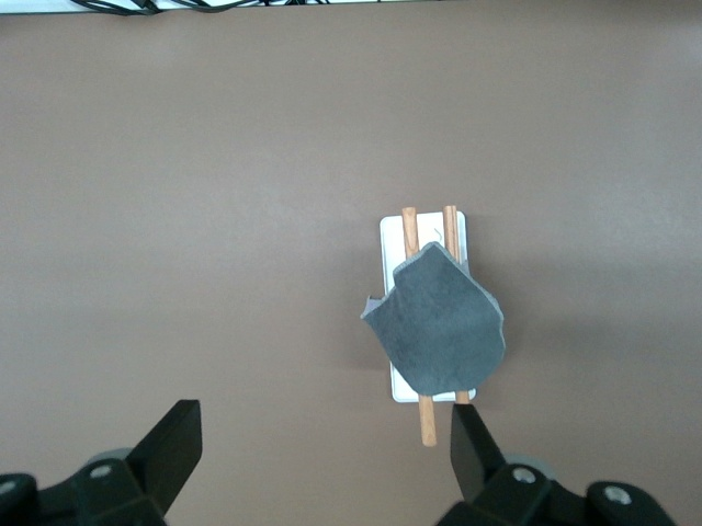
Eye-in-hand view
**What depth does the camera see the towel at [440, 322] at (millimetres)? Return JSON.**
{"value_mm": 416}

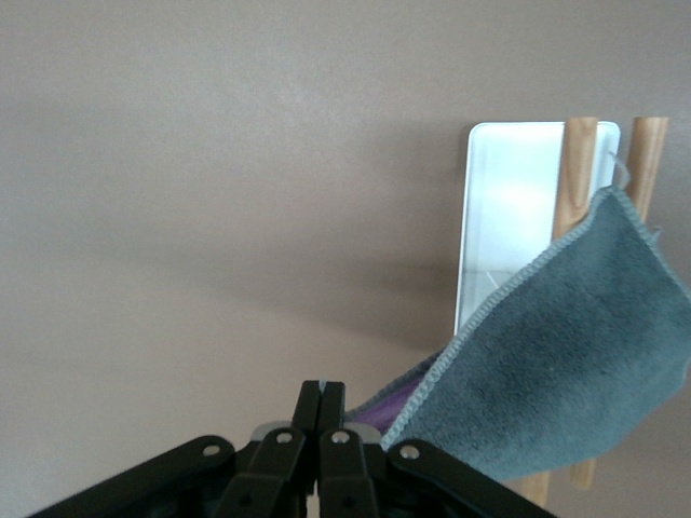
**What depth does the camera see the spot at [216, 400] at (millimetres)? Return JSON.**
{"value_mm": 426}

